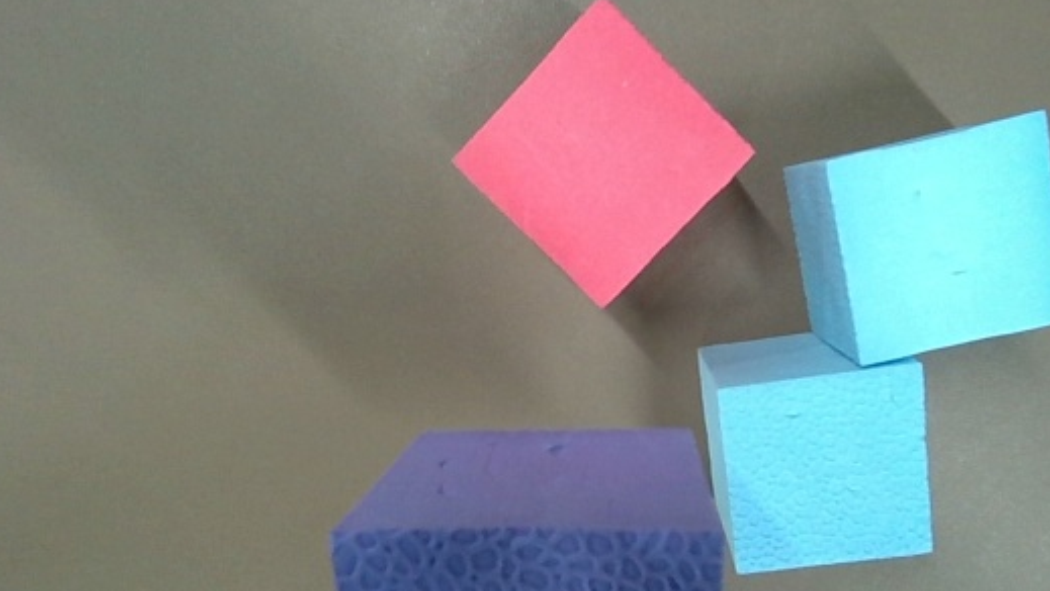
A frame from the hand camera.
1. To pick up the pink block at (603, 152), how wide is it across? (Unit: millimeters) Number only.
60
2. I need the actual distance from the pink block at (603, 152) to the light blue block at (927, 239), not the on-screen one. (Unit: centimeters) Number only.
9.4
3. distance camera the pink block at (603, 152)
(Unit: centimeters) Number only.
21.8
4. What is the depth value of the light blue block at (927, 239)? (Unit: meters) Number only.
0.219
